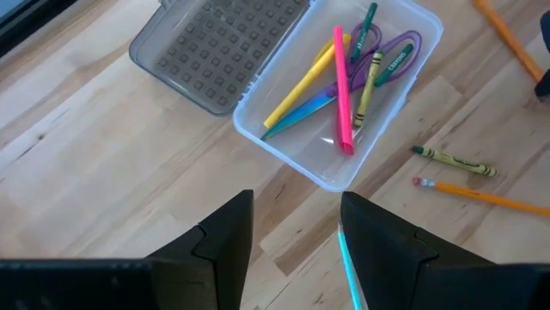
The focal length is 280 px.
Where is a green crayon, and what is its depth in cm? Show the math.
Position in the image: (478, 168)
Edges: (412, 148), (495, 173)
Apparent size = √((495 − 412)² + (173 − 148)²) = 87 px
Physical size ≈ 9.3 cm
Distance = focal length × physical size ÷ apparent size = 280 × 9.3 ÷ 87 = 29.9 cm
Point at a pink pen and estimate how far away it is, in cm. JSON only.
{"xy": [345, 137], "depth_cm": 28.9}
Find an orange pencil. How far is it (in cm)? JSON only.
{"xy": [445, 188], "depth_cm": 29.2}
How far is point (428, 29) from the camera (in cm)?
30.0
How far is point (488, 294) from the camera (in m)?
0.042
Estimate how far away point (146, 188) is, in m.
0.299
